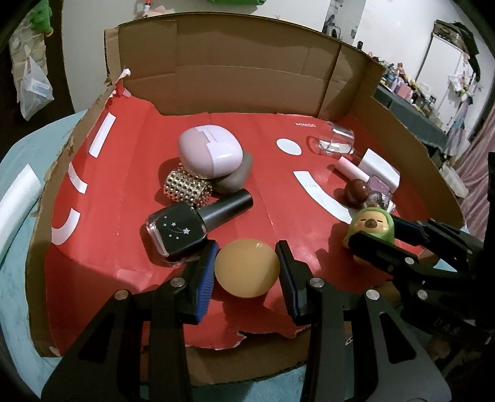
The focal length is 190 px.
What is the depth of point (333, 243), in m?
0.144
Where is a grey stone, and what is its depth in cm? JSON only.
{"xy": [235, 179], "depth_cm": 14.6}
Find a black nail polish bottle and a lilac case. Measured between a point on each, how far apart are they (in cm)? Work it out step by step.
Black nail polish bottle: pixel (191, 226), depth: about 11.4 cm
Lilac case: pixel (208, 153), depth: about 12.2 cm
Difference across the image: about 4.8 cm
Depth difference = 12.2 - 11.4 = 0.8 cm
Total distance = sqrt(difference across the image^2 + depth difference^2) = sqrt(4.8^2 + 0.8^2) = 4.9 cm
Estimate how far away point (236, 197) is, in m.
0.138
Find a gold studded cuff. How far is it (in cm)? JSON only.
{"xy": [188, 187], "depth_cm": 12.9}
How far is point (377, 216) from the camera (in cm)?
12.3
